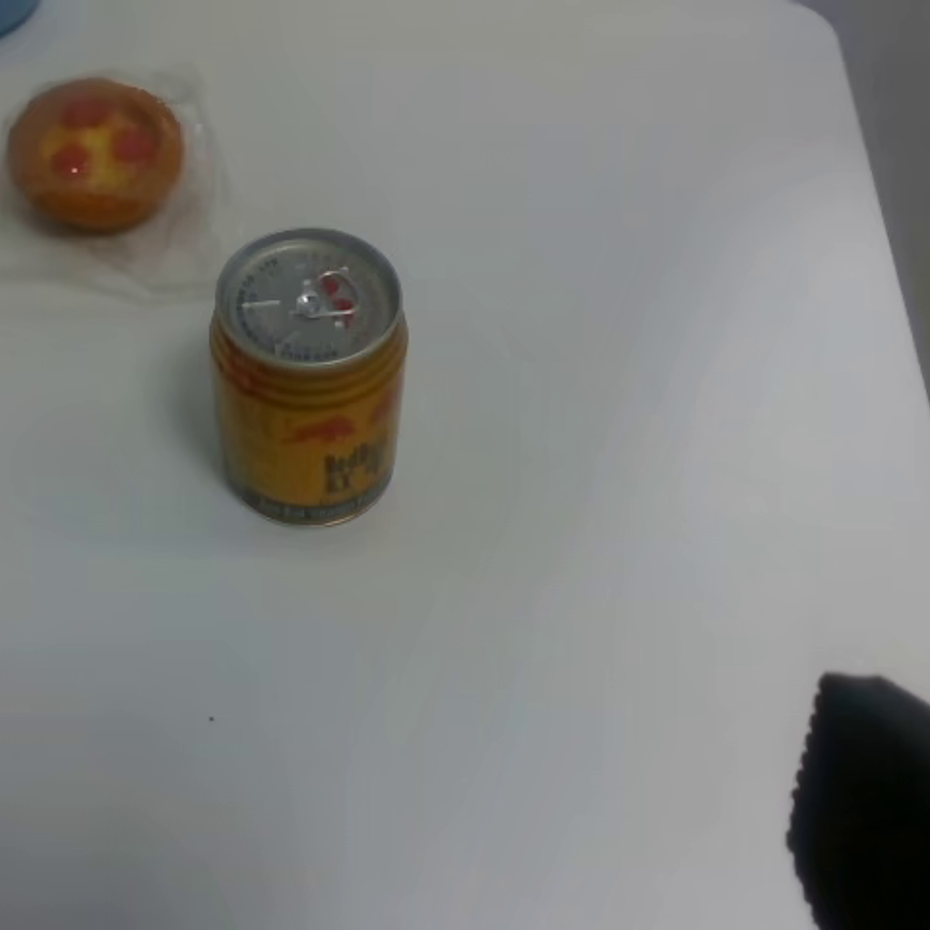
- the upright can offset from gripper (L/R) (m; use signs: + is right): -0.010
- the upright can along-axis offset from the fingertips (m): 0.244
